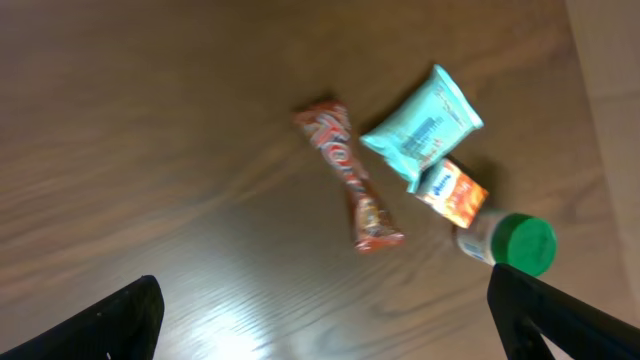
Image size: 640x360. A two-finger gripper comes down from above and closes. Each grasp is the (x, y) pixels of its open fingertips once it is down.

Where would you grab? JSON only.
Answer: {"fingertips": [[431, 228], [465, 165]]}

